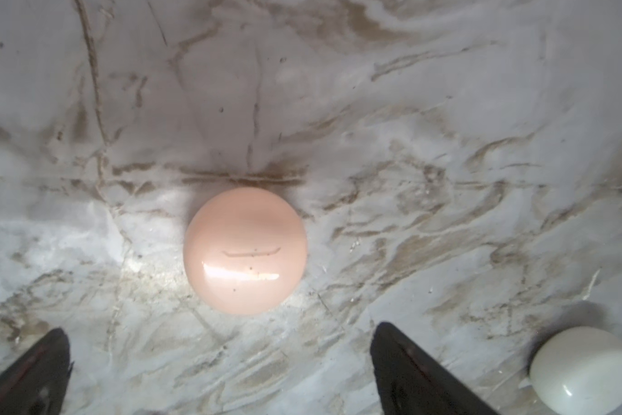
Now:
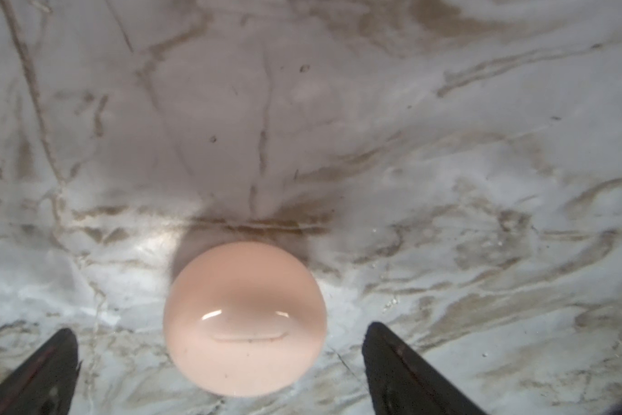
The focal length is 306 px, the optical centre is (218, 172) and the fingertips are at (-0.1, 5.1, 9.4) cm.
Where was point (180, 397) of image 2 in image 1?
[189, 343]
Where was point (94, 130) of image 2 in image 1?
[136, 102]
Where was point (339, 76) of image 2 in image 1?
[306, 65]
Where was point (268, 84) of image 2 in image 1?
[259, 70]
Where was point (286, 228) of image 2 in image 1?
[274, 180]
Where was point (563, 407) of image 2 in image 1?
[497, 341]
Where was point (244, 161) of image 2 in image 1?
[243, 127]
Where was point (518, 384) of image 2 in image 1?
[459, 319]
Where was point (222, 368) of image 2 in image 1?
[231, 284]
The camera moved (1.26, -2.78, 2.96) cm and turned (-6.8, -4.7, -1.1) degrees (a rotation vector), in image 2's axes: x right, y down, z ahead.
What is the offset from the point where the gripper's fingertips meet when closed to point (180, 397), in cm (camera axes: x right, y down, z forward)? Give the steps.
Match in image 1: (189, 343)
Lens distortion: small
Corrected for the turn = (189, 343) rotated by (6.8, 4.7, 1.1) degrees = (212, 297)
Disparity in y = 297 - 397 = -100 px
Pixels from centre = 297 - 172 = 125 px
Depth = (focal length · move down - pixels from centre · move ahead) / disparity = (306 · (-2.78) - 125 · 2.96) / (-100) = (-850.68 - 370) / (-100) = -1220.68 / (-100) = 12.2 cm
Right of the camera ≈ -1.5 cm
Down from the camera ≈ 8.3 cm
Offset = (right, down, depth) - fingertips = (-1.5, 8.3, 12.2) - (-0.1, 5.1, 9.4) = (-1.4, 3.2, 2.8) cm
If I closed now, would that point be between the fingertips? no
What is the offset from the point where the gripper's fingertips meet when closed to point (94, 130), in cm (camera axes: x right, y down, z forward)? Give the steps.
Match in image 1: (136, 102)
Lens distortion: small
Corrected for the turn = (136, 102) rotated by (6.8, 4.7, 1.1) degrees = (162, 63)
Disparity in x = 162 - 94 = 68 px
Pixels from centre = 162 - 218 = -56 px
Depth = (focal length · move right - pixels from centre · move ahead) / disparity = (306 · 1.26 - (-56) · 2.96) / 68 = (385.56 - (-165.76)) / 68 = 551.32 / 68 = 8.1 cm
Right of the camera = (x - centre x) · depth / focal length = (94 - 218) · 8.1 / 306 = -3.3 cm
Down from the camera = (y - centre y) · depth / focal length = (130 - 172) · 8.1 / 306 = -1.1 cm
Offset = (right, down, depth) - fingertips = (-3.3, -1.1, 8.1) - (-0.1, 5.1, 9.4) = (-3.2, -6.2, -1.3) cm
If I closed now, would that point be between the fingertips? no
